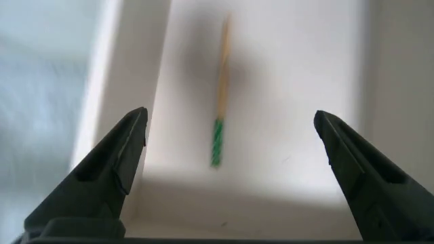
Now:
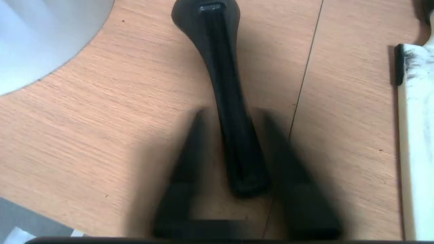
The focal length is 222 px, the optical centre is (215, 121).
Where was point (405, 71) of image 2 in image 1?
out of view
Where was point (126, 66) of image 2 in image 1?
out of view
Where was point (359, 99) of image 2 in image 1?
out of view
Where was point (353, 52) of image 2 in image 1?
out of view
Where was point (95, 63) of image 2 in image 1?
out of view
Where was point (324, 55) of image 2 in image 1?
out of view
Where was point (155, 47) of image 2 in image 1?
out of view
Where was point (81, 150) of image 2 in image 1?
out of view
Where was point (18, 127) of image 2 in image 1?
out of view
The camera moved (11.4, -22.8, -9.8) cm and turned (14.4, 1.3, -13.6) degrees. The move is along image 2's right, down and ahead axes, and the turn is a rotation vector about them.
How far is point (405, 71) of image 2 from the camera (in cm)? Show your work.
Same point in image 1: out of view, so can't triangulate
Estimated depth: about 14.0 cm
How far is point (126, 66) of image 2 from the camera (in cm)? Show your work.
Same point in image 1: out of view, so can't triangulate
Estimated depth: about 14.8 cm
